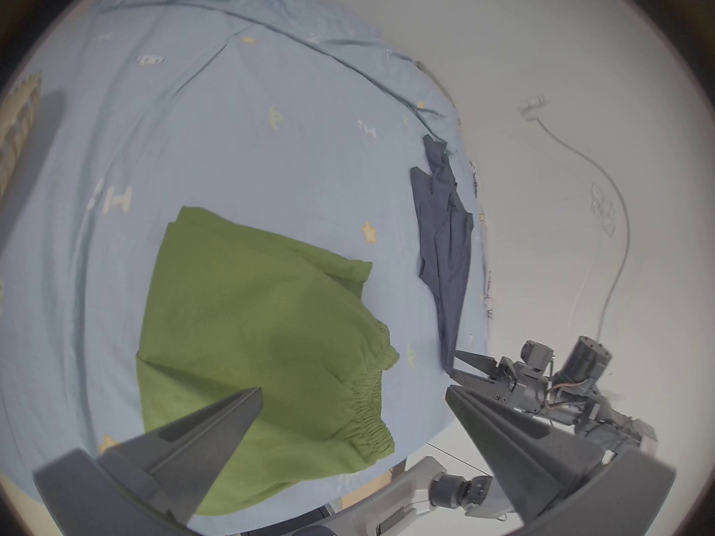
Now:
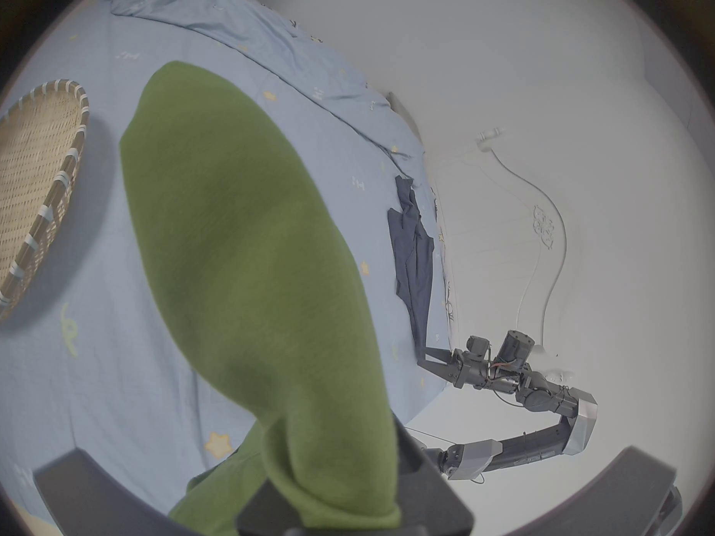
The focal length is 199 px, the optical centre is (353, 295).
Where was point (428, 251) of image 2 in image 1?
[466, 229]
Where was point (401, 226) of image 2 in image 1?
[429, 190]
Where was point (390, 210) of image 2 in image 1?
[415, 169]
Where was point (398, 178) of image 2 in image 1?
[427, 138]
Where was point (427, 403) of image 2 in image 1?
[449, 421]
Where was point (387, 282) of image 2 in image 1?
[406, 258]
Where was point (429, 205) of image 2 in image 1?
[468, 179]
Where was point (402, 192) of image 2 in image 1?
[433, 153]
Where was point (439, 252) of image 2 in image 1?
[479, 234]
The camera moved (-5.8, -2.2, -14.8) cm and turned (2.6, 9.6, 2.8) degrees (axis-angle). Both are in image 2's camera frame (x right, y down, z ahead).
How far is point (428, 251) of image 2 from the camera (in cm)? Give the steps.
Same point in image 1: (466, 229)
Lens distortion: too large to triangulate
Depth by eye ≈ 81.3 cm
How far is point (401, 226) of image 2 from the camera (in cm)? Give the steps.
Same point in image 1: (429, 190)
Lens distortion: too large to triangulate
Depth by eye ≈ 64.5 cm
